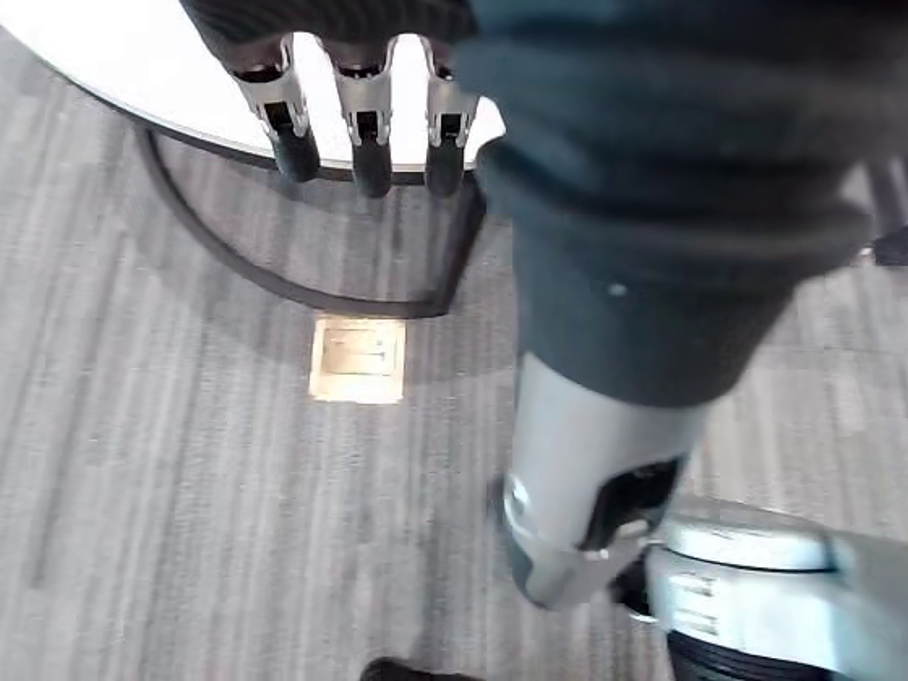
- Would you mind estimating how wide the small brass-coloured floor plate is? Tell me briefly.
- About 12.7 centimetres, judging by the image.
